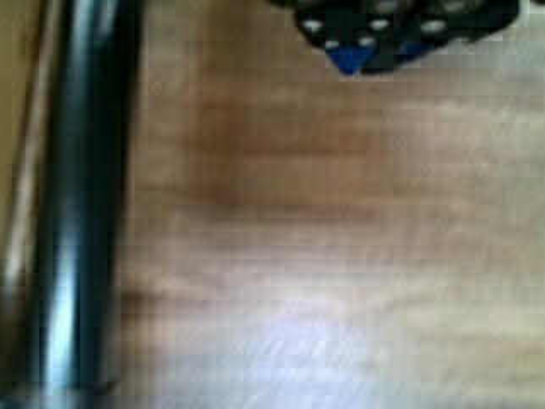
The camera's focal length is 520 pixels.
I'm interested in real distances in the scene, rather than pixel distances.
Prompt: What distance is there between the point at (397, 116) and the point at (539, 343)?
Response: About 9.5 cm.

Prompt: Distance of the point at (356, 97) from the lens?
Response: About 20.2 cm.

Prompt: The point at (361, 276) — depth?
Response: About 19.3 cm.

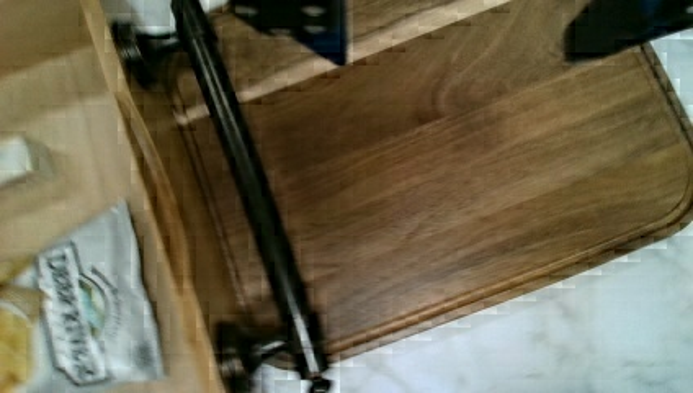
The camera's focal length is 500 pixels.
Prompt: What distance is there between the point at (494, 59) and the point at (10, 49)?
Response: About 37.7 cm.

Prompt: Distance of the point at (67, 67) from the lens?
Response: About 41.0 cm.

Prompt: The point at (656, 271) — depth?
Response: About 39.5 cm.

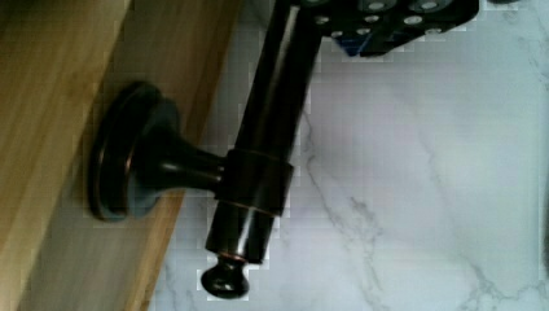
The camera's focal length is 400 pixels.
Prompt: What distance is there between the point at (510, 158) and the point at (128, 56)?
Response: About 21.6 cm.

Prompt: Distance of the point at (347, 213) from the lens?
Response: About 22.6 cm.

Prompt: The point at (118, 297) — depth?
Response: About 16.8 cm.

